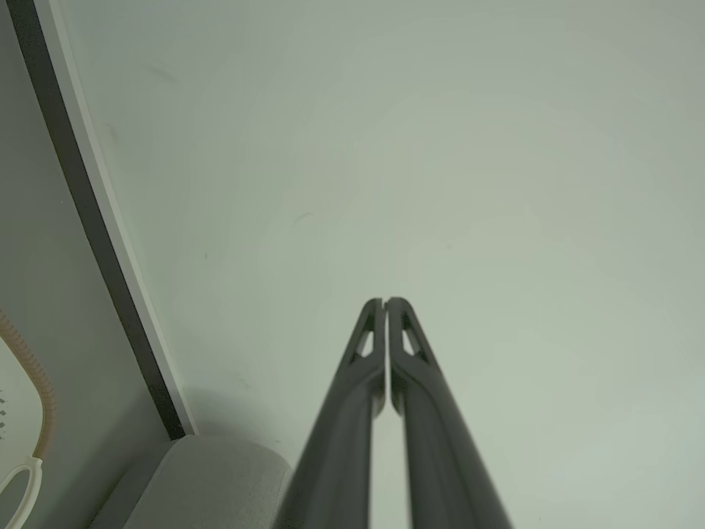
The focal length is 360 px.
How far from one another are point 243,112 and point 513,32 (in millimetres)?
381

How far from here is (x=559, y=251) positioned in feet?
1.90

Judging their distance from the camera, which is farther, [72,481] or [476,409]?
[476,409]

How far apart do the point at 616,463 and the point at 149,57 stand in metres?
1.23

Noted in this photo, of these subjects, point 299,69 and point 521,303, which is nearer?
point 299,69

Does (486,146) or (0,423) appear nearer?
(0,423)

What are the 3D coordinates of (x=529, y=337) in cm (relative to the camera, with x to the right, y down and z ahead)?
(34.0, 14.0, 65.8)

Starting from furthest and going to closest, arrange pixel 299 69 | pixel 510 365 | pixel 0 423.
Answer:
pixel 510 365 > pixel 299 69 > pixel 0 423

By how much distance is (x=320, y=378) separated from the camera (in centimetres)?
74.2

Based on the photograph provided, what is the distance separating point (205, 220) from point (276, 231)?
4.61 inches

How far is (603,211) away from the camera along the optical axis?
0.54 m

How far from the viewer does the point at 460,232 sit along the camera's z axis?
0.58 m

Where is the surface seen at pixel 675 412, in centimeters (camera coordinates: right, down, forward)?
(70.8, 32.3, 69.8)

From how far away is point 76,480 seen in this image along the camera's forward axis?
593 millimetres

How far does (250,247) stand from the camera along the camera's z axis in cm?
62.4

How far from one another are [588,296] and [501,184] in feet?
0.89

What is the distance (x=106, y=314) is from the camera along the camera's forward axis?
67.5 cm

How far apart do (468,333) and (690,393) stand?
510 millimetres

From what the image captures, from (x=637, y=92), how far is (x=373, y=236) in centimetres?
42.8

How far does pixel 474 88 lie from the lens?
0.49 m

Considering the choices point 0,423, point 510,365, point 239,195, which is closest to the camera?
point 0,423

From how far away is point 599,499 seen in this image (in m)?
0.85

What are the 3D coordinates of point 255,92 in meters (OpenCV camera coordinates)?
(-0.135, -0.239, 0.516)
